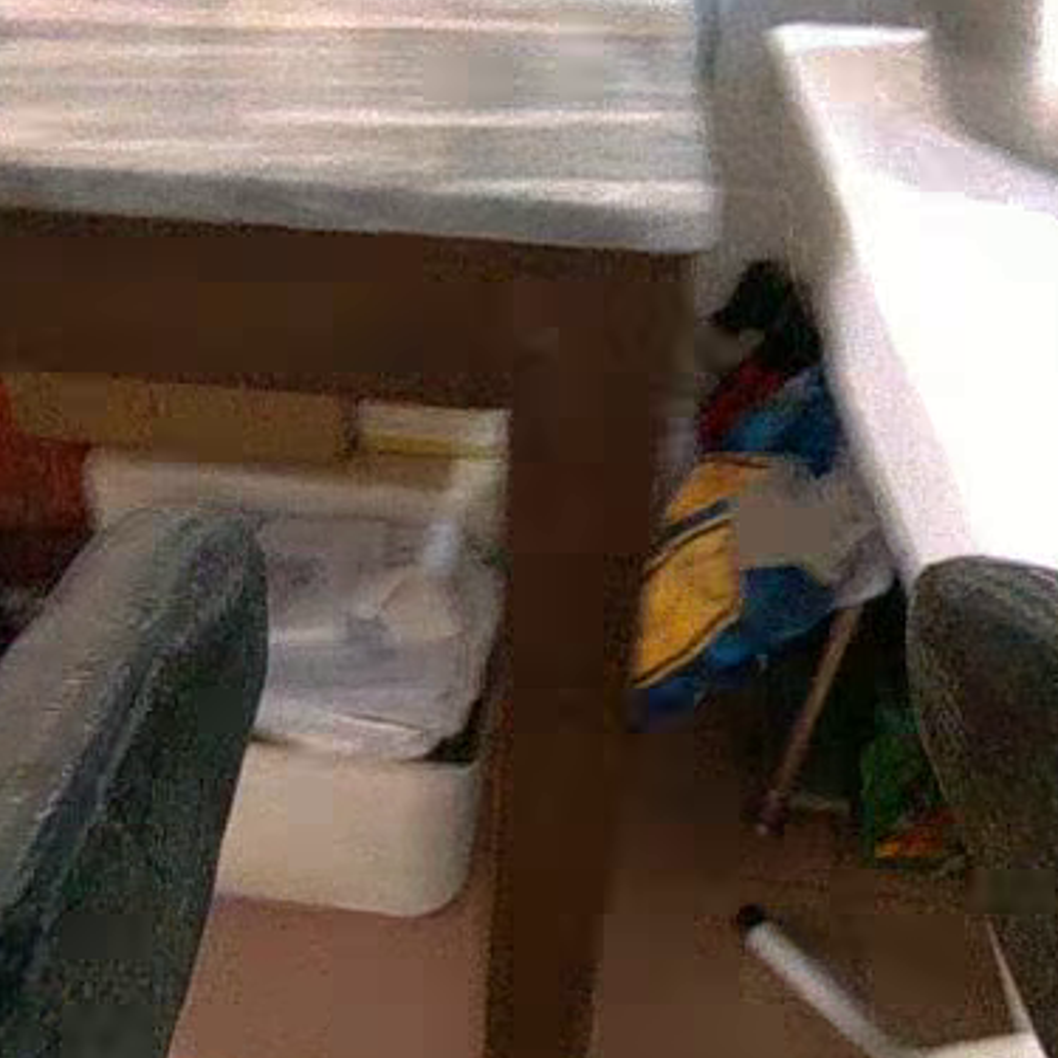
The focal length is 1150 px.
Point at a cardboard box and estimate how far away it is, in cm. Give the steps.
Pixel: (148, 416)
Edges: (13, 407), (353, 436)
Apparent span = sqrt((353 - 13)**2 + (436 - 407)**2) = 341 px
True span ~ 29.6 cm
Distance from the camera = focal length * true span / apparent span = 1150 * 29.6 / 341 = 99.8 cm
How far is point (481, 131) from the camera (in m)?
0.39
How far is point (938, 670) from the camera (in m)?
0.10
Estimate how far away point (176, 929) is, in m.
0.08
